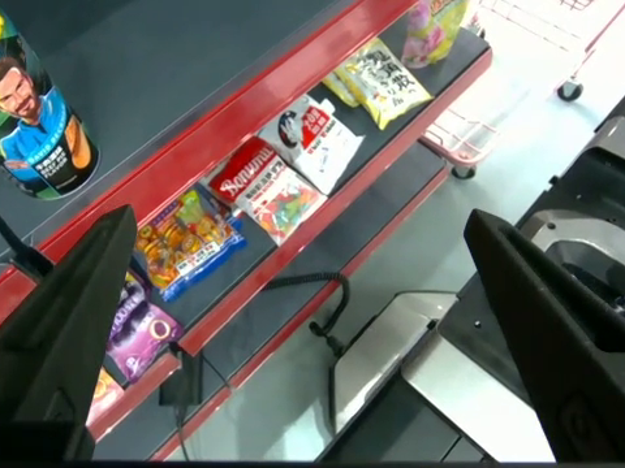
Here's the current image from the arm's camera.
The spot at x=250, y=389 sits 1.109 meters from the camera.
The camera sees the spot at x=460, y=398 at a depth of 0.332 meters.
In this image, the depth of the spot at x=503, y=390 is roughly 0.337 meters.
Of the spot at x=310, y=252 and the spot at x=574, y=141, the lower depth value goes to the spot at x=310, y=252.
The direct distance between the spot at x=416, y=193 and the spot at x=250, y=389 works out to 0.707 meters.
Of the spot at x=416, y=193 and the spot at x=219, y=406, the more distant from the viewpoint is the spot at x=416, y=193.
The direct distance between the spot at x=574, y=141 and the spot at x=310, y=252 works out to 1.068 meters.
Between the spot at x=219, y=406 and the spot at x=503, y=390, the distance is 0.844 meters.
